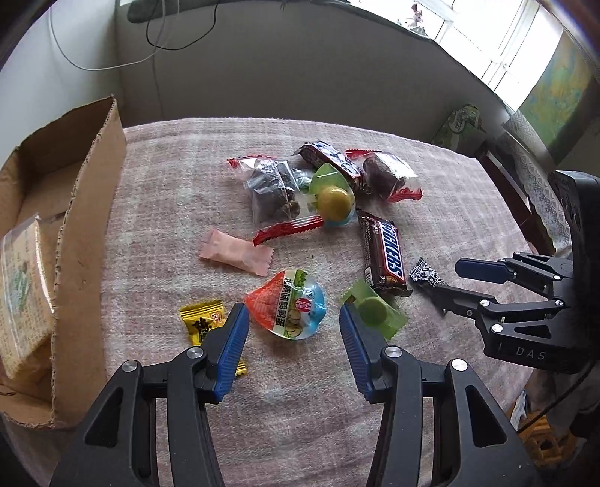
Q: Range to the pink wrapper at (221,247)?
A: Roughly 150 mm
